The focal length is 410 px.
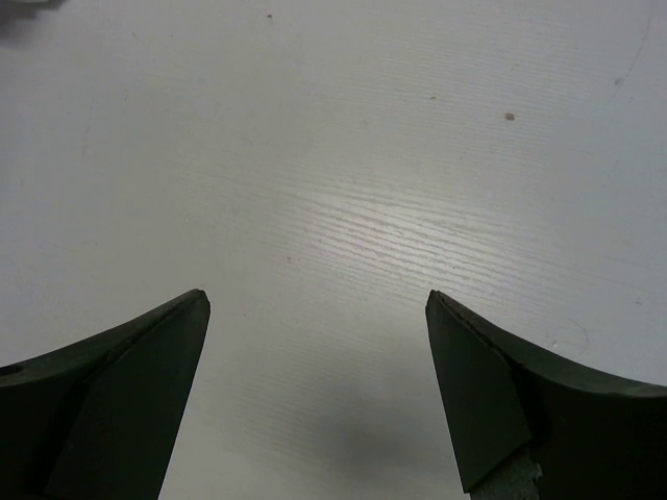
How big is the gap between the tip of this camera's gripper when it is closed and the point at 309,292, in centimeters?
14.6

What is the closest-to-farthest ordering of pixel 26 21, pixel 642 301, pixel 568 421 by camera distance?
pixel 568 421, pixel 642 301, pixel 26 21

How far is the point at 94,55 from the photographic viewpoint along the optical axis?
0.360 meters

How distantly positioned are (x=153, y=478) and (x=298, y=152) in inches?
9.72

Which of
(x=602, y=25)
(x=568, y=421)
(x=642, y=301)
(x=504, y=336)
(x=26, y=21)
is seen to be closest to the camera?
(x=568, y=421)

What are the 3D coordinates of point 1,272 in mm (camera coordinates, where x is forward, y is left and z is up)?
(348, 287, -14)

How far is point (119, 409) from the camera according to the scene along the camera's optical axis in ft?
0.293

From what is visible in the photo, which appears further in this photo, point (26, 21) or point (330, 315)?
point (26, 21)

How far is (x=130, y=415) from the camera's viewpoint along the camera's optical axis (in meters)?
0.094

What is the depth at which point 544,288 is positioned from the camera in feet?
0.872

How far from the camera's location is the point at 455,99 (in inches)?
11.56

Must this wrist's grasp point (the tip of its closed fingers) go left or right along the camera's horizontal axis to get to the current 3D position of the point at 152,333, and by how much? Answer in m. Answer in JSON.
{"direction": "left", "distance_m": 0.040}

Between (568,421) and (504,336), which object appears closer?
(568,421)

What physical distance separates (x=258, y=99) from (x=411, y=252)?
0.560ft

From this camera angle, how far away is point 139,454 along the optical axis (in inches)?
3.87

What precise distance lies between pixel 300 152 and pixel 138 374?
239 mm

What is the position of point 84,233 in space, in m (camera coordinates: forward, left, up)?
(0.337, 0.208, 0.019)

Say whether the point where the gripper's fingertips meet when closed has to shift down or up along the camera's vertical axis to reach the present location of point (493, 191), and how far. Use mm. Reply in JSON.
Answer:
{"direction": "up", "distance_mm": 61}

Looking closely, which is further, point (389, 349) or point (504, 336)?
point (389, 349)

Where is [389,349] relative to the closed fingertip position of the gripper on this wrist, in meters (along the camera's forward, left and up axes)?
(0.130, -0.044, -0.047)

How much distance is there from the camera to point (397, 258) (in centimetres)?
28.6

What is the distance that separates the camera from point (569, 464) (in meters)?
0.063

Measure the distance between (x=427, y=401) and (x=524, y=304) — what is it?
0.090 m

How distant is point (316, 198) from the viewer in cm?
30.3

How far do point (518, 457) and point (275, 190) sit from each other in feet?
0.856

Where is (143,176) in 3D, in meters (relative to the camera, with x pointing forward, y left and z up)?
(0.334, 0.157, 0.066)

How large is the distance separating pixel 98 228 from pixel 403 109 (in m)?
0.263
